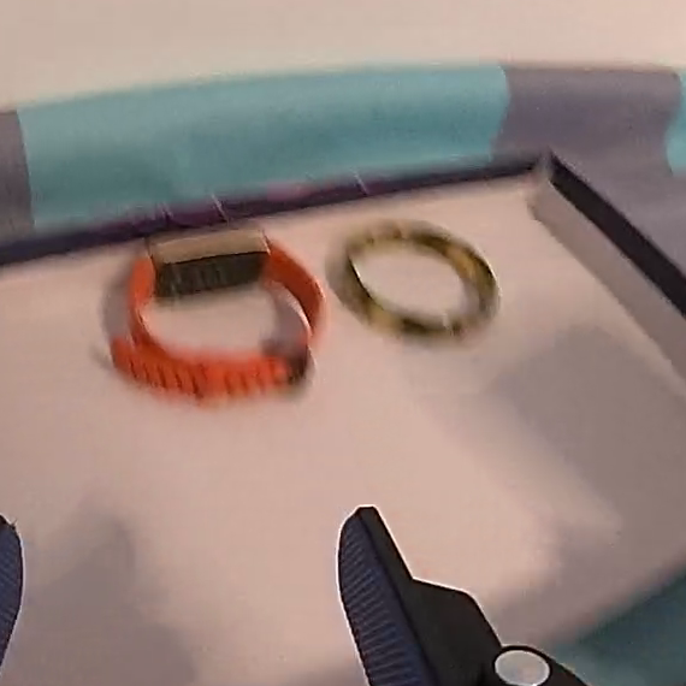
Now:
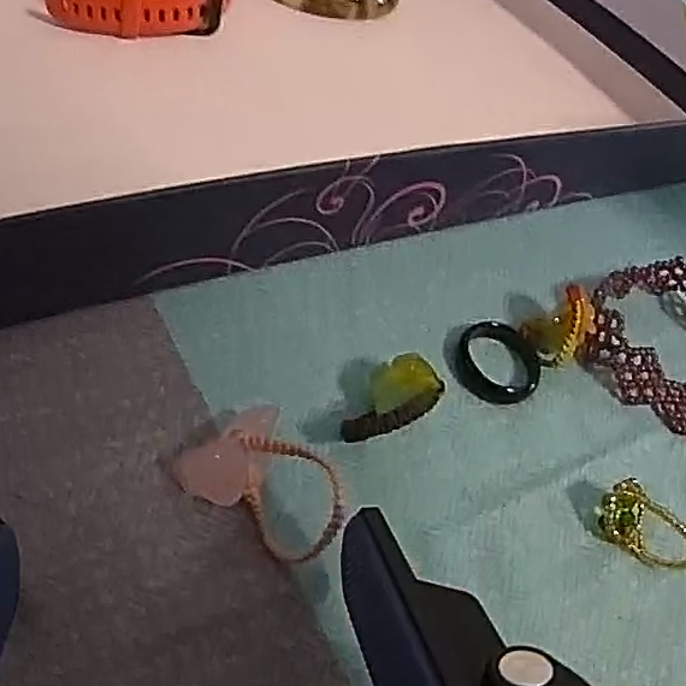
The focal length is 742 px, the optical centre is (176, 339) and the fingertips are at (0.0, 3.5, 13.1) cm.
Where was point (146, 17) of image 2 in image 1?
[227, 388]
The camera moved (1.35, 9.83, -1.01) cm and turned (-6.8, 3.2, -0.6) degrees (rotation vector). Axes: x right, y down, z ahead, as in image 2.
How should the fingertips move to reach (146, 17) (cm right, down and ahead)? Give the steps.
In image 1: (227, 388)
Lens distortion: too large to triangulate
Estimated depth ≈ 23.9 cm
Right of the camera ≈ -1.0 cm
Down from the camera ≈ -11.1 cm
Offset = (right, down, depth) - fingertips = (-1.0, -11.1, 23.9) - (0.0, 3.5, 13.1) = (-1.0, -14.6, 10.8) cm
Between the fingers? no
